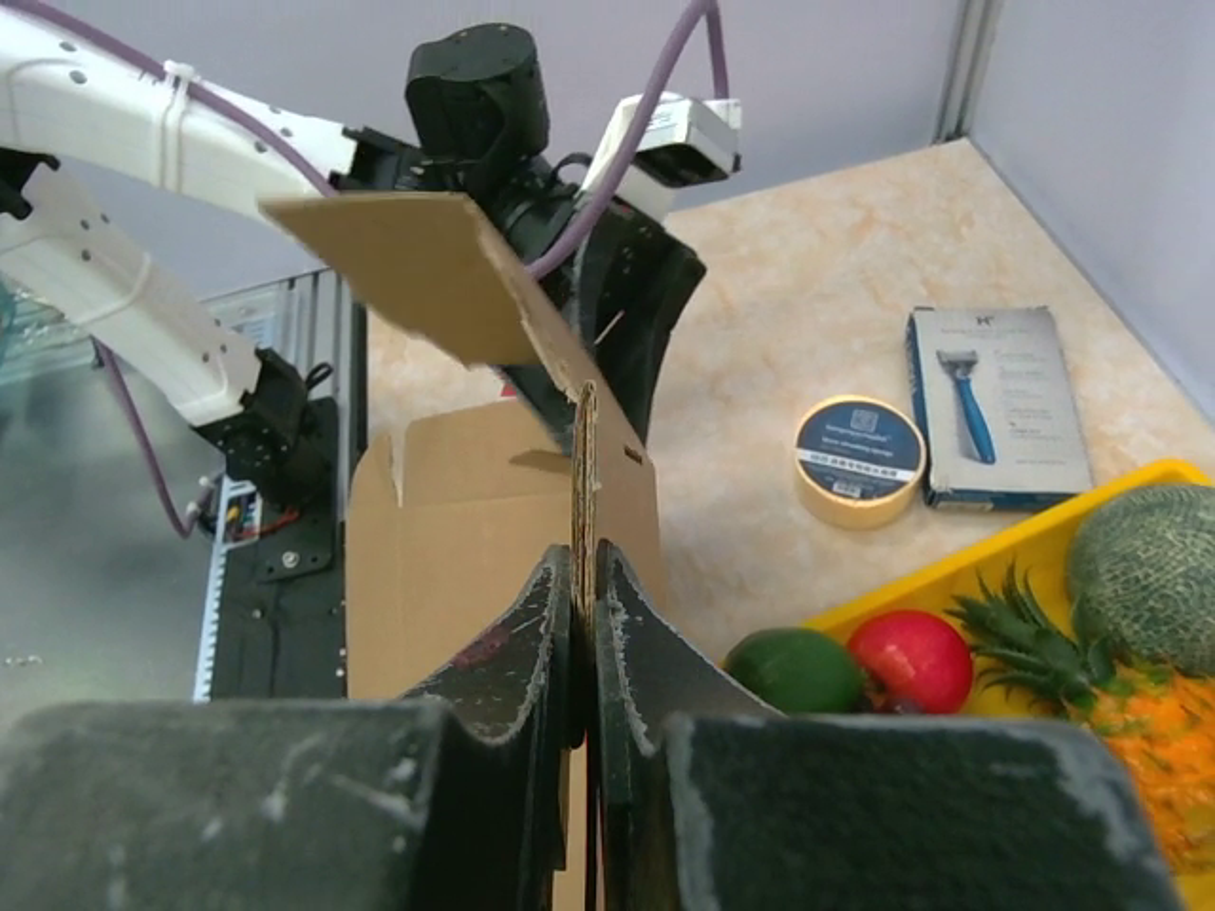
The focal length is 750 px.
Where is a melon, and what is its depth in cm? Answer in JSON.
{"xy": [1141, 558], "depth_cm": 43.5}
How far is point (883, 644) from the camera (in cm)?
46.7
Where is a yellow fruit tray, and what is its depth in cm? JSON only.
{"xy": [1035, 541], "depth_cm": 50.5}
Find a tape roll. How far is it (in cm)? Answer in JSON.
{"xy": [859, 454], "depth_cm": 58.6}
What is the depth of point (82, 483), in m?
0.758
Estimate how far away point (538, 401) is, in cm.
36.7
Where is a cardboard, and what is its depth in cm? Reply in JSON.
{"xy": [445, 473], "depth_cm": 44.8}
